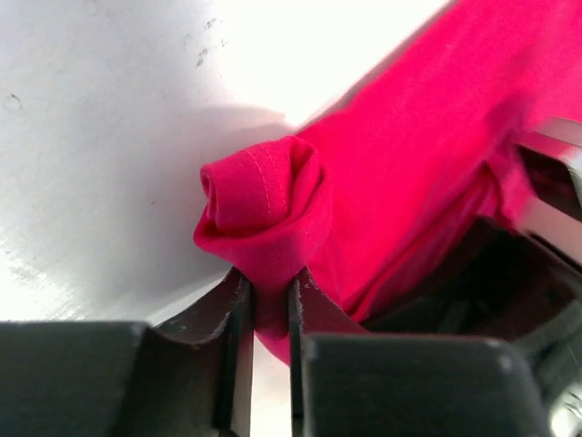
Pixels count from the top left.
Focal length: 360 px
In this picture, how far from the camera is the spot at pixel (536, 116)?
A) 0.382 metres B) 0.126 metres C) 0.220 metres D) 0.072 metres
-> C
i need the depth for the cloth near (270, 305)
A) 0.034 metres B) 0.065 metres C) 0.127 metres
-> C
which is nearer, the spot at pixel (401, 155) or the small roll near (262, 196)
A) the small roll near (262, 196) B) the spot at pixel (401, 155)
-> A
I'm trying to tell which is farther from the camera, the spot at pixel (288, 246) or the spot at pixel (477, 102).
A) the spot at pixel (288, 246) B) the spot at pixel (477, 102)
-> B
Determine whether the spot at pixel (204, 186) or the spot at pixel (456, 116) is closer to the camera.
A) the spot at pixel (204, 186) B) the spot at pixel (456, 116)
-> A
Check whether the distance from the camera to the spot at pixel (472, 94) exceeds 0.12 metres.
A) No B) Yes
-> B
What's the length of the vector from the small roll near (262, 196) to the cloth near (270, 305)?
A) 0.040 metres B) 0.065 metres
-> A
